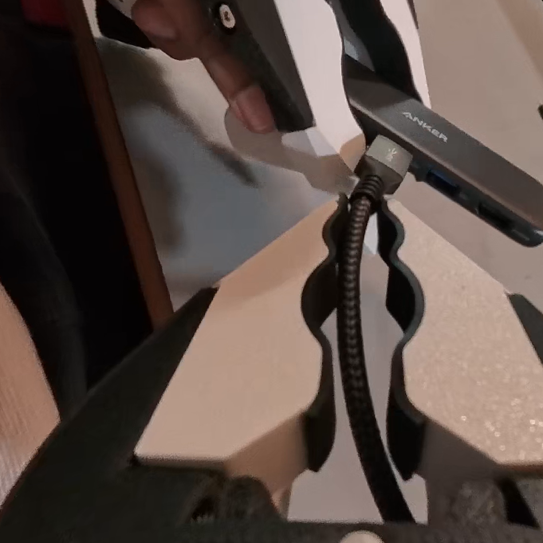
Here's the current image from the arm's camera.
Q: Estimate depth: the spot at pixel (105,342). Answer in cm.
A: The spot at pixel (105,342) sits about 23.4 centimetres away.
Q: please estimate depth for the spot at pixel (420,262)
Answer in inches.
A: Its depth is about 3.9 inches.
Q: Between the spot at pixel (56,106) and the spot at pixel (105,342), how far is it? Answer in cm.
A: I get 13.5 centimetres.
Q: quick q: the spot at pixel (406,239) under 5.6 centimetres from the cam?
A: No.
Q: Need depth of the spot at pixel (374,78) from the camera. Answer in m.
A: Looks like 0.174 metres.
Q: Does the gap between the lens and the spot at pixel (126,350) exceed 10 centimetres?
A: Yes.
